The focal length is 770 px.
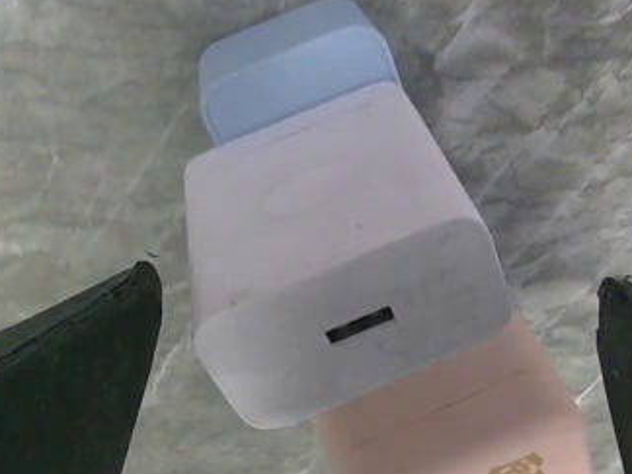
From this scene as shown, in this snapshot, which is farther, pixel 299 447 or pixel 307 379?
pixel 299 447

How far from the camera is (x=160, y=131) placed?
7.79 inches

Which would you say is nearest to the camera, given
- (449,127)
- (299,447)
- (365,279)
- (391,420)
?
(365,279)

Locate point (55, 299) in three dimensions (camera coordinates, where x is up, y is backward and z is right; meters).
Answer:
(-0.017, -0.222, -0.071)

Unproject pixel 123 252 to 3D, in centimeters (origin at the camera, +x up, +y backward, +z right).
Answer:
(-0.4, -21.7, -5.2)

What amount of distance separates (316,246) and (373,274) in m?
0.011

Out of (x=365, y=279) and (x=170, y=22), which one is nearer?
(x=365, y=279)

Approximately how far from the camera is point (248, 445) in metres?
0.271

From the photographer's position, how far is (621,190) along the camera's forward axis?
23.8 centimetres

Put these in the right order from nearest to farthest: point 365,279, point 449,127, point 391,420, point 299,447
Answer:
point 365,279 < point 391,420 < point 449,127 < point 299,447

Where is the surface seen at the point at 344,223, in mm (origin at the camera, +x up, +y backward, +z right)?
(2, -136, 5)

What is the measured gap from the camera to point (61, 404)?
0.381ft

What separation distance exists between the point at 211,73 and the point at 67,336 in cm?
7.7

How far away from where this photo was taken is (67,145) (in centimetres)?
19.6

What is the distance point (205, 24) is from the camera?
18.4 cm

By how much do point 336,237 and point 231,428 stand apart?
149mm

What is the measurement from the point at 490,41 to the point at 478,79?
0.036 ft

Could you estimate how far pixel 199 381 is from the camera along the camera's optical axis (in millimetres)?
250

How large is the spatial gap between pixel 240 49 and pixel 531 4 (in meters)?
0.079

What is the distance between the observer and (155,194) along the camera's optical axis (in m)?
0.208

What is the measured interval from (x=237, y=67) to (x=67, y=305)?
67 mm

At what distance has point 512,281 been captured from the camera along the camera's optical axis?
0.827 feet

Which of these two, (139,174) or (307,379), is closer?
(307,379)
